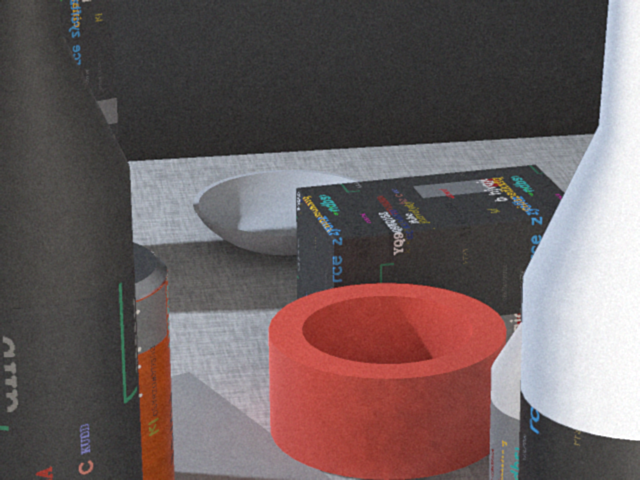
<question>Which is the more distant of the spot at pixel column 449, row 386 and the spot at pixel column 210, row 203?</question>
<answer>the spot at pixel column 210, row 203</answer>
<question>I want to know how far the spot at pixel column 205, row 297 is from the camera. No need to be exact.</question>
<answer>approx. 1212 mm</answer>
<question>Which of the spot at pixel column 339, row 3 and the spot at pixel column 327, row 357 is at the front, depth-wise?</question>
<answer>the spot at pixel column 327, row 357</answer>
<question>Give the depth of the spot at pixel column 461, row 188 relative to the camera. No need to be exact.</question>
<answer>approx. 1157 mm</answer>
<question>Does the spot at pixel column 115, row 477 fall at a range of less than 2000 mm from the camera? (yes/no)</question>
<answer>yes</answer>
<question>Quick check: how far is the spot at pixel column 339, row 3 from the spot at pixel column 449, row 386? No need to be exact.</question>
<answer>approx. 491 mm</answer>
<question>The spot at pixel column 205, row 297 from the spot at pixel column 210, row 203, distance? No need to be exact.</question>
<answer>approx. 96 mm</answer>
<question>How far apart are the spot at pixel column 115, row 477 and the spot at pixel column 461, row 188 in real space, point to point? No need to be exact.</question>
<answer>approx. 352 mm</answer>
